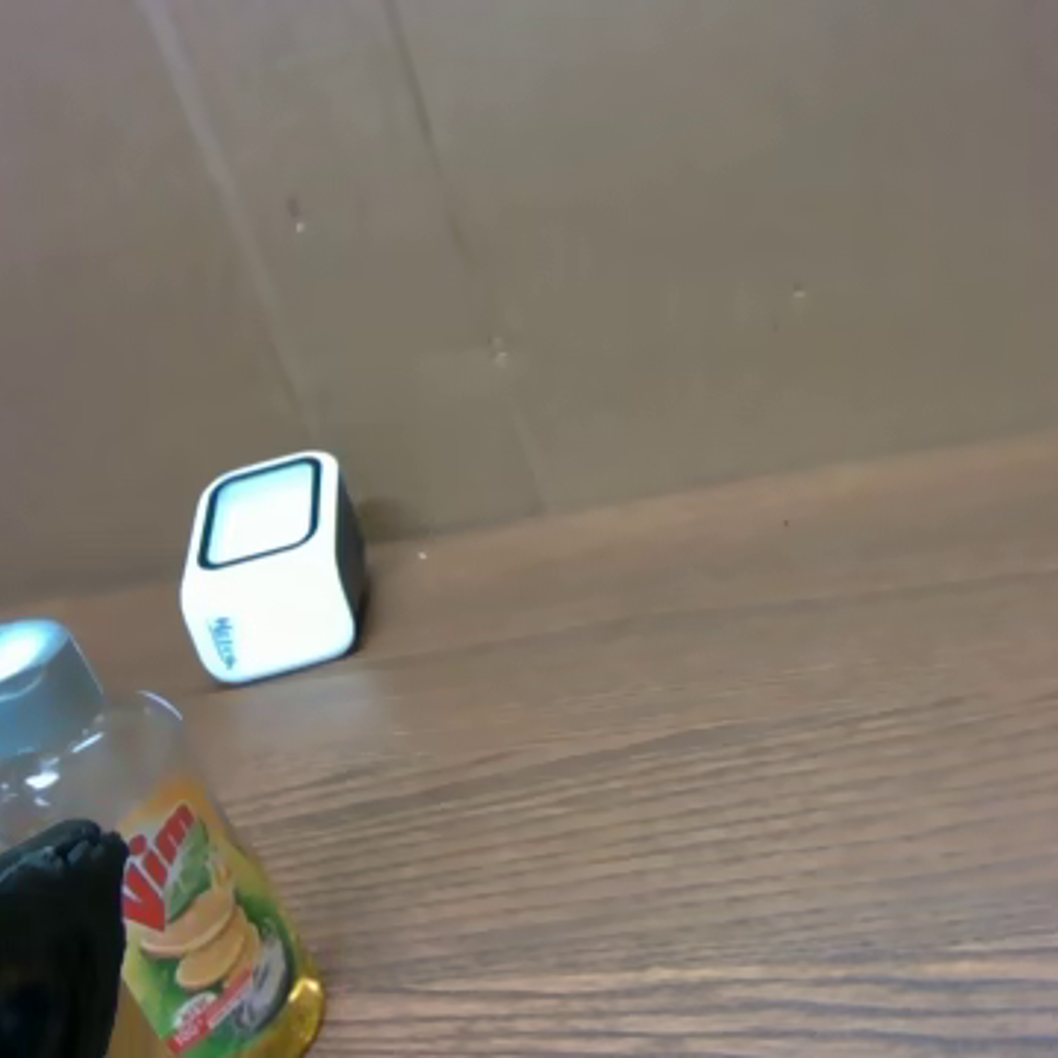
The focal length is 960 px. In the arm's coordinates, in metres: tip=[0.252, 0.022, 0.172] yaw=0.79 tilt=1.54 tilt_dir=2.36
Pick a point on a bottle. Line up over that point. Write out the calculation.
Bottle: pixel (83, 750)
Going straight down, the gripper lands: below the picture
Error right in the picture ≈ -0.163 m
Error up in the picture ≈ 0.132 m
Picture right, in the arm's axes = (cos(yaw), sin(yaw)) = (cos(0.79), sin(0.79)) = (0.704, 0.710)
Picture up, in the arm's axes = (-sin(yaw), cos(yaw)) = (-0.710, 0.704)
Move = error right · picture right + error up · picture up = -0.163 · (0.704, 0.710) + 0.132 · (-0.710, 0.704) = (-0.208, -0.023) m
New position = tip + move = (0.252, 0.022) + (-0.208, -0.023) = (0.044, -0.001) m
Distance to move = √((-0.208)² + (-0.023)²) = 0.209 m
Lined up to begin with (within 0.02 m)? 0.209 ≥ 0.02, so no
